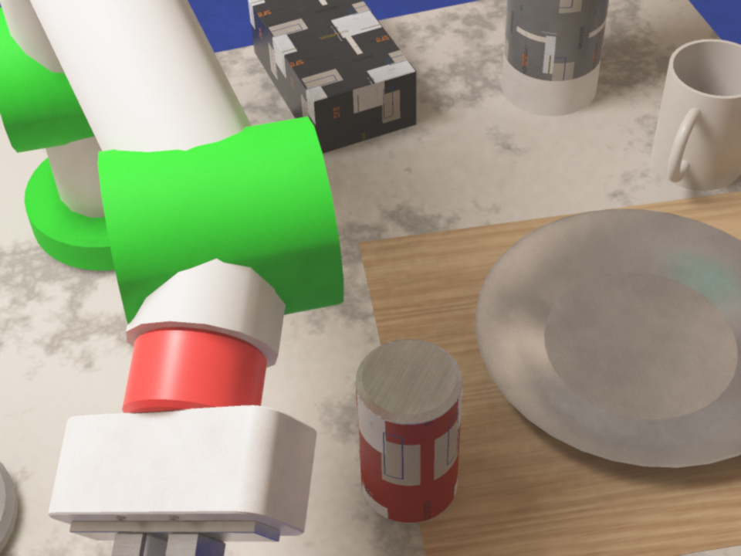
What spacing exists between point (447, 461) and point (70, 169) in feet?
1.261

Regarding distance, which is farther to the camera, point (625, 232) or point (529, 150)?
point (529, 150)

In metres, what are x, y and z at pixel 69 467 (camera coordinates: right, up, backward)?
(-0.156, -0.098, -0.624)

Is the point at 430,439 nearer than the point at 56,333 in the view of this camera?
Yes

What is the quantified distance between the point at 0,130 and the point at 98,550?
46.2 centimetres

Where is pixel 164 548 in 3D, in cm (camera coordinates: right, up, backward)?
(-10.5, -13.8, -61.4)

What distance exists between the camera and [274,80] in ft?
3.704

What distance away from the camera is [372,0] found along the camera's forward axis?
2409 mm

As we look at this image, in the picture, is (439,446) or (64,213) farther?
(64,213)

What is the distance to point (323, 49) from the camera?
1069mm

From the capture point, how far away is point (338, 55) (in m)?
1.062

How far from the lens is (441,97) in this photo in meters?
1.116

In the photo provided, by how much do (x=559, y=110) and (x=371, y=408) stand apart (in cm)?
46.0

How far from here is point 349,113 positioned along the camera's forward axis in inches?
41.20

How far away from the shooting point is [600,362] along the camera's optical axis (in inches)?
35.23

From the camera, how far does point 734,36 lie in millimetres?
2297

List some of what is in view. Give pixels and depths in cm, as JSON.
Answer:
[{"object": "mug", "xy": [701, 116], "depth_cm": 96.8}, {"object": "box", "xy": [335, 68], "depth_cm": 105.0}]

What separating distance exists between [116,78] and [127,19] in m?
0.034
